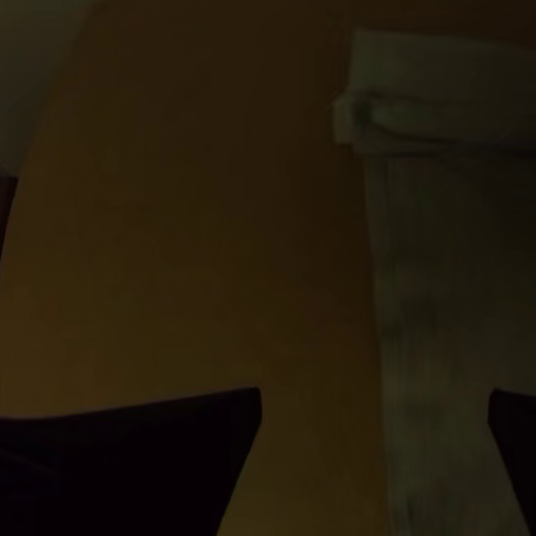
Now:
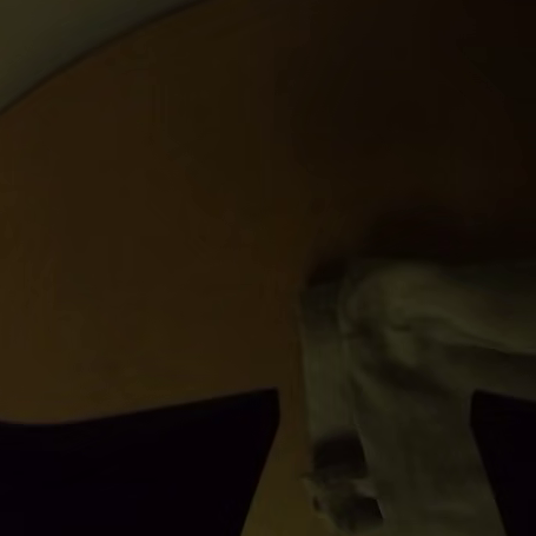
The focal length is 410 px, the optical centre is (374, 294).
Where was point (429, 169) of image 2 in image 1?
[434, 26]
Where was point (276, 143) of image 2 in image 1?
[354, 8]
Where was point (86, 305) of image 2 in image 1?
[207, 59]
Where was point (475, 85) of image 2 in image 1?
[463, 5]
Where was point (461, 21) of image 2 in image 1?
out of view
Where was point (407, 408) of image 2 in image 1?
[412, 112]
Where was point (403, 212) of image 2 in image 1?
[419, 37]
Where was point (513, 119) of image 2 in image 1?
[482, 18]
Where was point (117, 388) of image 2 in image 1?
[210, 96]
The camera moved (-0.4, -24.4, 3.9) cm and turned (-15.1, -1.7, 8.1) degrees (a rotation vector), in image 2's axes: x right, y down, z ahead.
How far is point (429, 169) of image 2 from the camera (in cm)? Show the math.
In image 1: (434, 26)
Lens distortion: too large to triangulate
Depth ≈ 17.9 cm
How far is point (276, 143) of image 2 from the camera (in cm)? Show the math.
In image 1: (354, 8)
Lens distortion: too large to triangulate
Depth ≈ 18.1 cm
